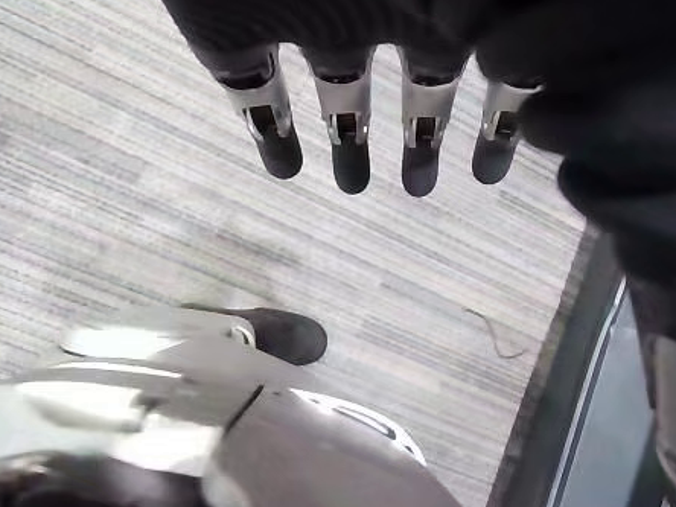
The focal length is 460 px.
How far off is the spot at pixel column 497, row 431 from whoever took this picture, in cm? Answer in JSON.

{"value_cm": 61.0}

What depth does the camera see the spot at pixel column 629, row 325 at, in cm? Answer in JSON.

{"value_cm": 52.3}

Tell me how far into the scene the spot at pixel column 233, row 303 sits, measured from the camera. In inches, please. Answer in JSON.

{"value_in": 23.1}

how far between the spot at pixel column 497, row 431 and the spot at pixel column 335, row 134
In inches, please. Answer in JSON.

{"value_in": 22.5}

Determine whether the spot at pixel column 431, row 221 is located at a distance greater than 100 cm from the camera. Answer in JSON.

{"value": false}

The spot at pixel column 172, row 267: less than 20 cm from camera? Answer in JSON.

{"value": false}

